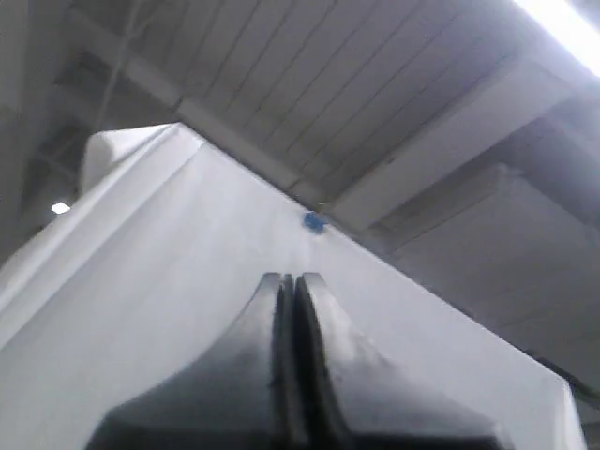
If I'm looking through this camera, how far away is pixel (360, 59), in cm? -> 339.7 cm
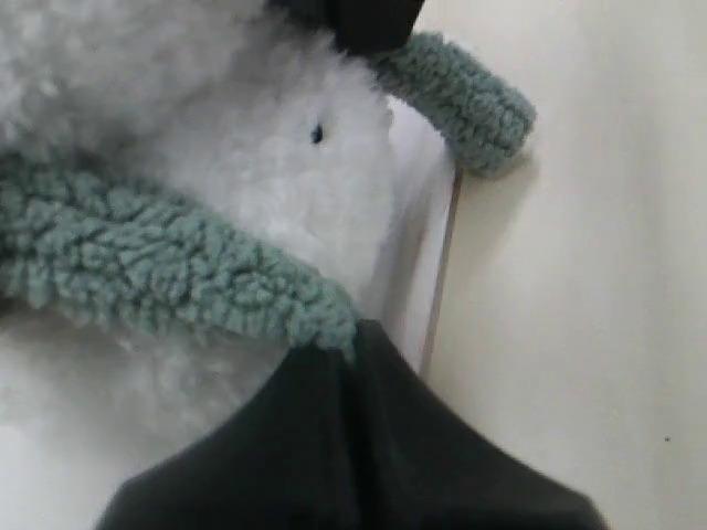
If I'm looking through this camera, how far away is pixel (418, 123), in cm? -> 23.4 cm
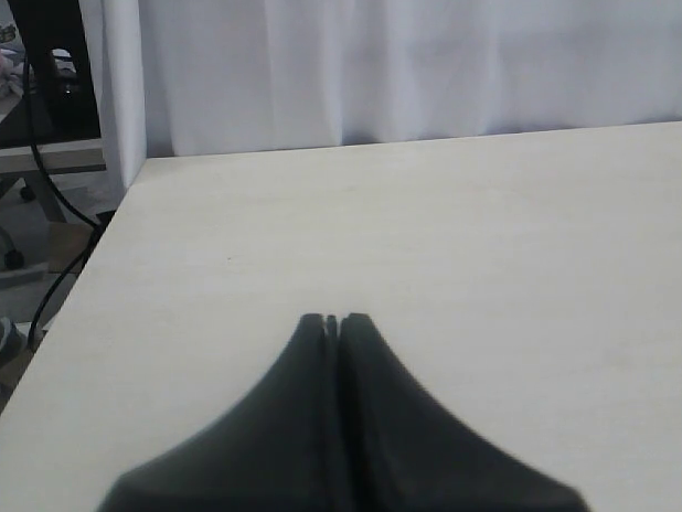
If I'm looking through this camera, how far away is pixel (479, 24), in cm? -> 63.1 cm
